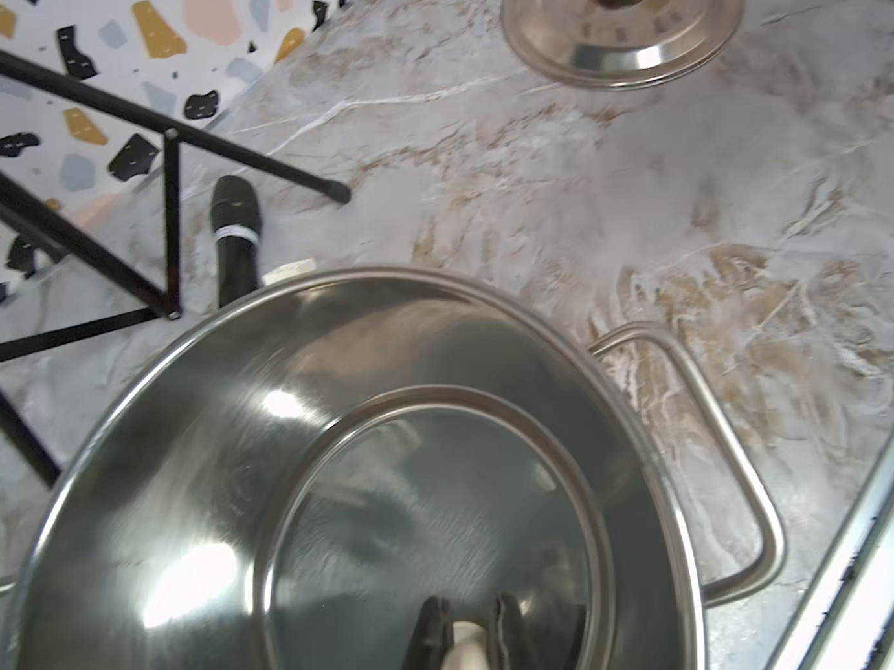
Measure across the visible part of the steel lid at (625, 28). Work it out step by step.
Physical span ≈ 25.2 cm
Edge pixels: (503, 28), (736, 28)
Span in the image = 736 - 503 = 233 px
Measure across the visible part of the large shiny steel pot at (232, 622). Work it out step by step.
Physical span ≈ 28.0 cm
Edge pixels: (52, 506), (772, 506)
Span in the image = 772 - 52 = 720 px
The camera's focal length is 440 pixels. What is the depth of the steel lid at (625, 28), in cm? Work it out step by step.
Depth = focal length × physical span / span in the image = 440 × 25.2 / 233 = 47.6 cm
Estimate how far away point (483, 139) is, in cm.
45.4
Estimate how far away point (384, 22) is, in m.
0.54
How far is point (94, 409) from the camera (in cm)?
39.2
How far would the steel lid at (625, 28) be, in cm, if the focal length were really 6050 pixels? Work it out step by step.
Depth = focal length × physical span / span in the image = 6050 × 25.2 / 233 = 654.3 cm
